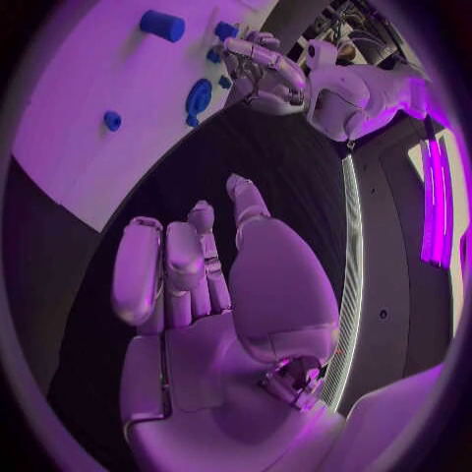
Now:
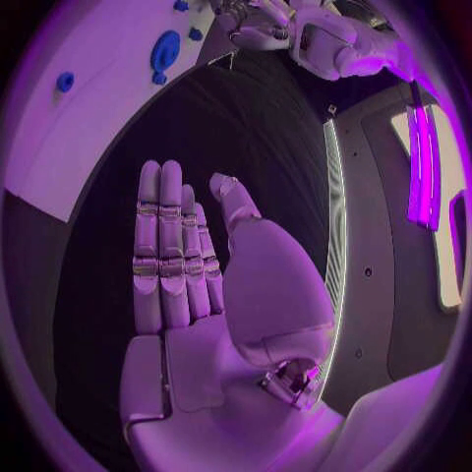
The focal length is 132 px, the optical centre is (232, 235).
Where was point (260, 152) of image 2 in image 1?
[280, 191]
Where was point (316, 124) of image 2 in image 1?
[335, 162]
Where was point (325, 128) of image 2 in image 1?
[344, 164]
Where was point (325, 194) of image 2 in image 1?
[343, 233]
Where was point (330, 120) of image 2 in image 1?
[349, 156]
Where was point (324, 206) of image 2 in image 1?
[341, 244]
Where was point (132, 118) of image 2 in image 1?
[166, 153]
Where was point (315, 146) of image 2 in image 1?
[334, 184]
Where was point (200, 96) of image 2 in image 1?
[226, 132]
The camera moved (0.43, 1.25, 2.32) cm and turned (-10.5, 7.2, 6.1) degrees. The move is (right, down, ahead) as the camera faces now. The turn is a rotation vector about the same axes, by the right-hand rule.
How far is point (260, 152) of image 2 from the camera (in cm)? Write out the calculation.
Same point in image 1: (280, 191)
Lens distortion: too large to triangulate
Depth by eye: about 83.2 cm
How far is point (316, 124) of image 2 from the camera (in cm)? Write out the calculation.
Same point in image 1: (335, 162)
Lens distortion: too large to triangulate
Depth by eye: about 157.3 cm
